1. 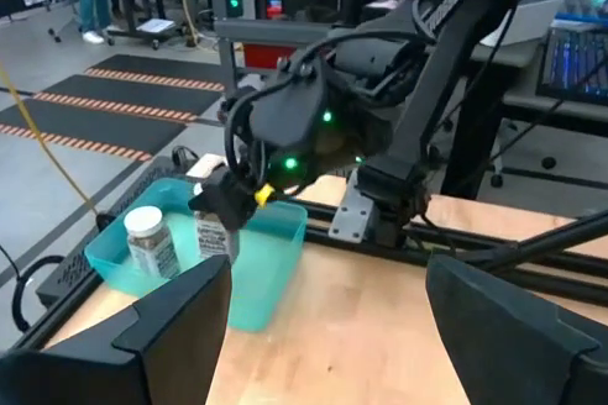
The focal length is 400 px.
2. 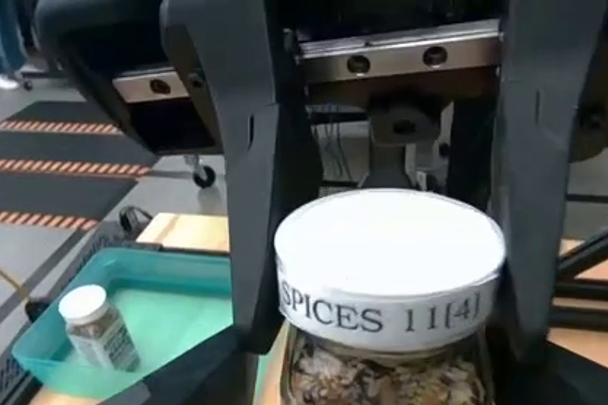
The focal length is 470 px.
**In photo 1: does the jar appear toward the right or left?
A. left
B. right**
A

